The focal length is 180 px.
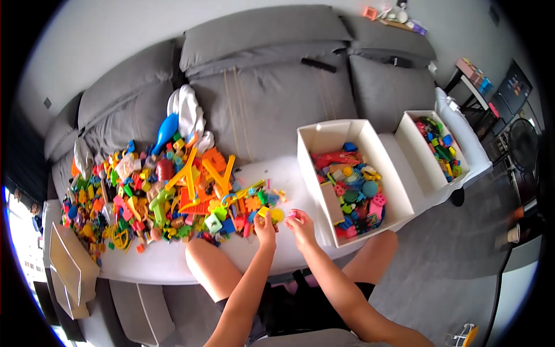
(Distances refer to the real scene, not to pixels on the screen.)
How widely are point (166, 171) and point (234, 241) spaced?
0.351 meters

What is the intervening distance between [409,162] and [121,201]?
4.518 ft

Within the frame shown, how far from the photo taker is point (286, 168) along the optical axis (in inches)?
28.82

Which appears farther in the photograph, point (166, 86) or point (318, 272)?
point (166, 86)

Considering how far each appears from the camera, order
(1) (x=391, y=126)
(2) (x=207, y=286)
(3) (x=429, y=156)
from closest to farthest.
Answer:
(2) (x=207, y=286)
(3) (x=429, y=156)
(1) (x=391, y=126)

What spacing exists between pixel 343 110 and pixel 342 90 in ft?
0.307

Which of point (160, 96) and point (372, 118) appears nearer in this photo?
point (160, 96)

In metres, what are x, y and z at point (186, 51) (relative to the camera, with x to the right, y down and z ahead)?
(-0.372, -0.507, 0.530)

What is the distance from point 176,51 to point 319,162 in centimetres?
81.9

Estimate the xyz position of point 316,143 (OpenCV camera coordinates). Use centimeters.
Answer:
(15.5, -12.4, 68.2)

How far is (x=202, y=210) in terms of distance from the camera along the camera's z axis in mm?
611

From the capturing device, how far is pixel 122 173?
0.552 metres

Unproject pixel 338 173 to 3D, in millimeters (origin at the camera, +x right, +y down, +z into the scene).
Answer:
(227, -6, 635)

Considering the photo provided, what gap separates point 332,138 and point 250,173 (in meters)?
0.361

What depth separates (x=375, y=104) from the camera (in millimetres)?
741

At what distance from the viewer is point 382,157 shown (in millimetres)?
570

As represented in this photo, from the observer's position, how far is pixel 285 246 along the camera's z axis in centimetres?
57.7

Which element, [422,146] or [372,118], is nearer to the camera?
[422,146]

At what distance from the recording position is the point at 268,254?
0.460 metres

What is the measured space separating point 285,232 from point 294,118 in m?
0.417

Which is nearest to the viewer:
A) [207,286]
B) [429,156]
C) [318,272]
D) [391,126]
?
[318,272]

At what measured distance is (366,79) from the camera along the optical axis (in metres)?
0.719

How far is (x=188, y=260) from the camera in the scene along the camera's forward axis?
50.0 centimetres
